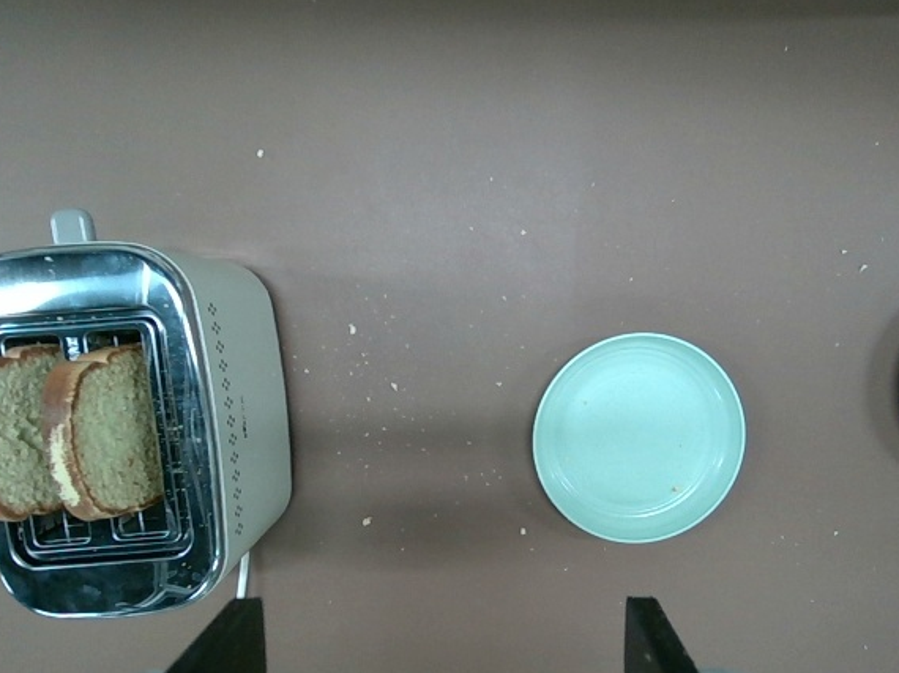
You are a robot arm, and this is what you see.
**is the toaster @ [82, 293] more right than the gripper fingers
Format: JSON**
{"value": false}

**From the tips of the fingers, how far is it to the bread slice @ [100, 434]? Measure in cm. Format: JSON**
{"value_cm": 30.0}

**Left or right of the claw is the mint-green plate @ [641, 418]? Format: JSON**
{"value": "right"}

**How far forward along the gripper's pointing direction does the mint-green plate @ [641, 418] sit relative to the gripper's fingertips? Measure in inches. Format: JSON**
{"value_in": 16.4}

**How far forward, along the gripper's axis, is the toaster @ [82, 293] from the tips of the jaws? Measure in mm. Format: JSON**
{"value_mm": 224}

